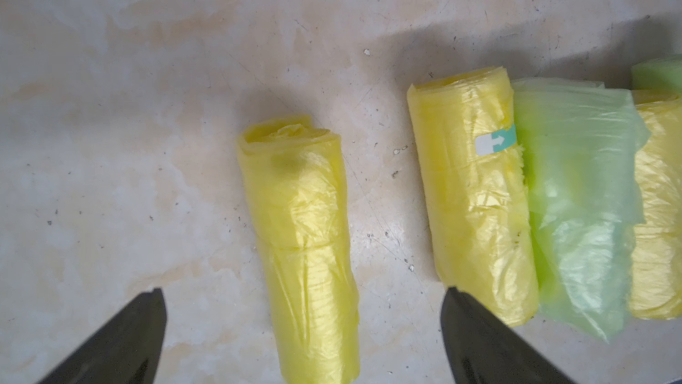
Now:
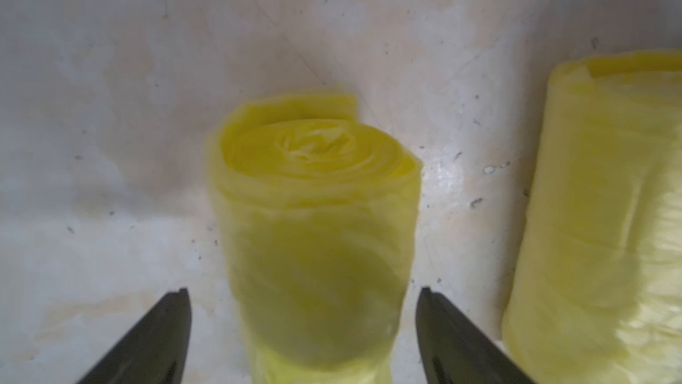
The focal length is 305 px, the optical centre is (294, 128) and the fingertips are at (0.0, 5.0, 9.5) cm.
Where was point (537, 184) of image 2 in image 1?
[419, 154]
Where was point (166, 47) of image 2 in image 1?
[209, 102]
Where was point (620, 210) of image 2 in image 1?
[439, 145]
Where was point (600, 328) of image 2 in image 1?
[459, 219]
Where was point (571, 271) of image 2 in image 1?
[438, 191]
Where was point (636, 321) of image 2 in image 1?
[470, 206]
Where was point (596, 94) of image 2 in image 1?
[417, 94]
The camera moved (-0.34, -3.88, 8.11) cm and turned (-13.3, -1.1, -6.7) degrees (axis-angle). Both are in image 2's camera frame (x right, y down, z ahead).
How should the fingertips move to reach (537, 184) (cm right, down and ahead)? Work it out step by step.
Match in image 1: (419, 154)
Lens distortion: small
Without the rotation = (419, 154) rotated by (13.3, 1.1, 6.7) degrees = (426, 98)
Parallax in x = 426 - 537 = -111 px
Pixels from centre = 426 - 294 = 132 px
Depth = (focal length * move right - pixels from centre * move ahead) / parallax = (305 * (-0.34) - 132 * 8.11) / (-111) = (-103.7 - 1070.52) / (-111) = -1174.22 / (-111) = 10.6 cm
Right of the camera ≈ 8.4 cm
Down from the camera ≈ 1.7 cm
Offset = (right, down, depth) - fingertips = (8.4, 1.7, 10.6) - (0.0, 5.0, 9.5) = (8.4, -3.3, 1.1) cm
Would the fingertips close on that exact spot? no
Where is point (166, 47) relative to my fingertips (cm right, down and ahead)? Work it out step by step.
Match in image 1: (209, 102)
Lens distortion: small
Without the rotation = (209, 102) rotated by (13.3, 1.1, 6.7) degrees = (219, 18)
Parallax in x = 219 - 166 = 53 px
Pixels from centre = 219 - 294 = -75 px
Depth = (focal length * move right - pixels from centre * move ahead) / parallax = (305 * (-0.34) - (-75) * 8.11) / 53 = (-103.7 - (-608.25)) / 53 = 504.55 / 53 = 9.5 cm
Right of the camera = (x - centre x) * depth / focal length = (166 - 294) * 9.5 / 305 = -4.0 cm
Down from the camera = (y - centre y) * depth / focal length = (47 - 128) * 9.5 / 305 = -2.5 cm
Offset = (right, down, depth) - fingertips = (-4.0, -2.5, 9.5) - (0.0, 5.0, 9.5) = (-4.0, -7.5, 0.0) cm
Would the fingertips close on that exact spot? no
